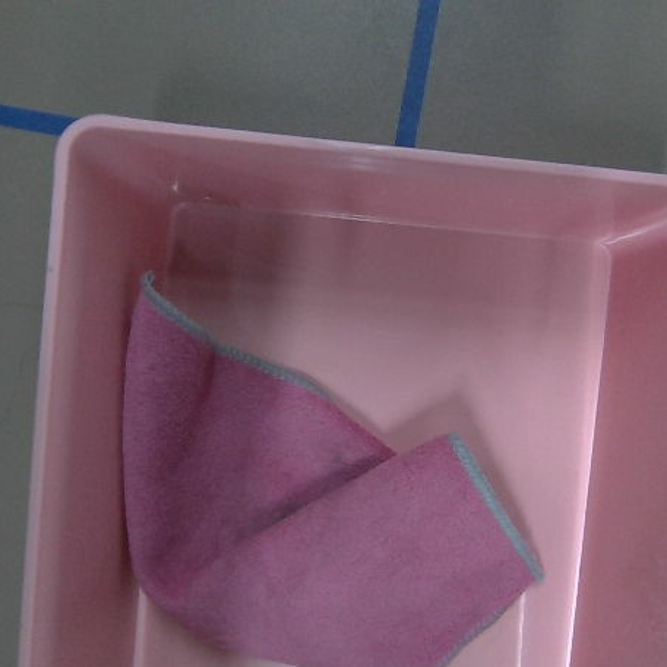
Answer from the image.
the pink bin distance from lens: 24.0 cm
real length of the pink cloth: 19.9 cm
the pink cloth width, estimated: 12.1 cm
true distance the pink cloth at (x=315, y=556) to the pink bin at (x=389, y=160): 18.2 cm
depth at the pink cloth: 31.2 cm
